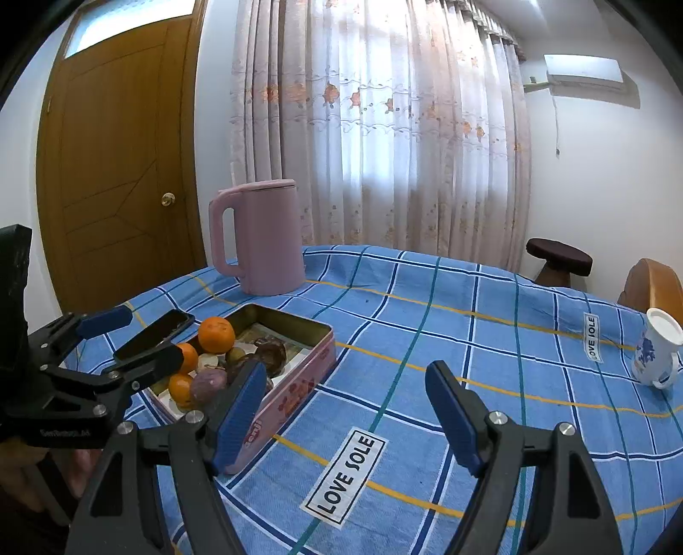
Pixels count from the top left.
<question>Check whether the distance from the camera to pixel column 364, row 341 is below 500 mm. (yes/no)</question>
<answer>Yes.</answer>
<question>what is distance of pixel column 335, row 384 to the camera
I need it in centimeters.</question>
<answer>28.3 cm.</answer>
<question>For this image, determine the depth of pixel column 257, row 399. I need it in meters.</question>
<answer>0.099 m.</answer>
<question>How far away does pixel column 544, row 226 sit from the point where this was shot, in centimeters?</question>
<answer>186.0 cm.</answer>
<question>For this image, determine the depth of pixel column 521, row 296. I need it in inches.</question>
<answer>14.5 in.</answer>
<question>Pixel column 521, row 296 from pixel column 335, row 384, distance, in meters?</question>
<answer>0.333 m.</answer>
